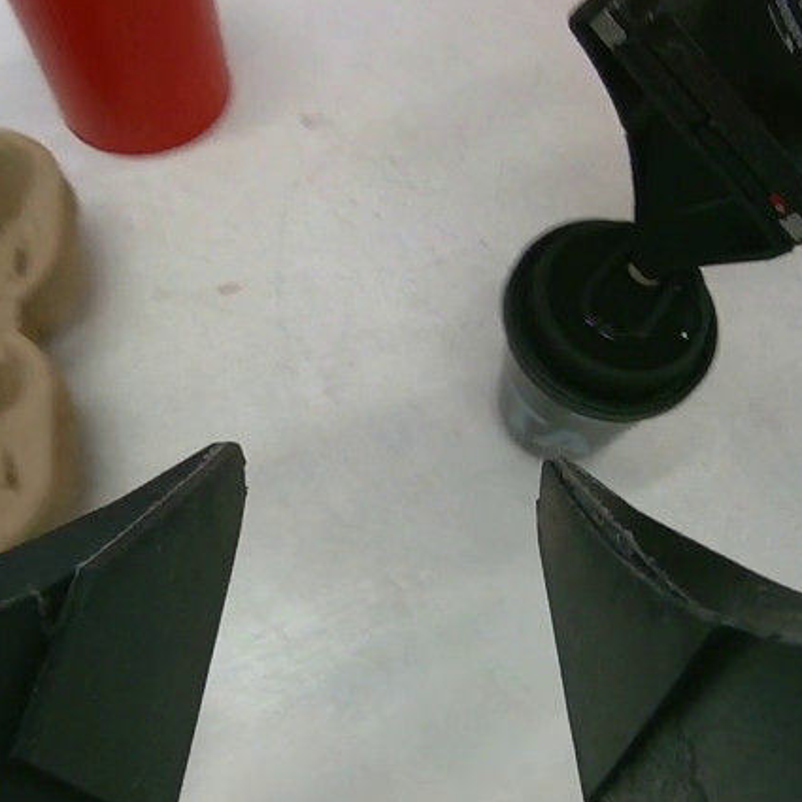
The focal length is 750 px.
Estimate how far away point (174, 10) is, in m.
0.375
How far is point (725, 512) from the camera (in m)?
0.368
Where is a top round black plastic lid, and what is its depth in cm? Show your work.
Position in the image: (616, 348)
Edges: (521, 260), (696, 385)
Apparent size = √((696 - 521)² + (385 - 260)²) = 215 px
Physical size ≈ 8.3 cm
Distance from the camera = focal length · physical size / apparent size = 750 · 8.3 / 215 = 29.0 cm
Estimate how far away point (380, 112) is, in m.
0.464
